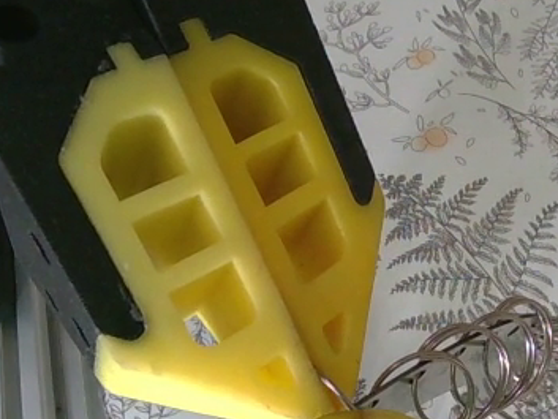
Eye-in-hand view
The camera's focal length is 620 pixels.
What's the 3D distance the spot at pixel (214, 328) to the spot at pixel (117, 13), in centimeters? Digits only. 4.8
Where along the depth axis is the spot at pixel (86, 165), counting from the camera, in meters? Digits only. 0.083
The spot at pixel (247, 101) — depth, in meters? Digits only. 0.100
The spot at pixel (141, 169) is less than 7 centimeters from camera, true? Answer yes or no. No.
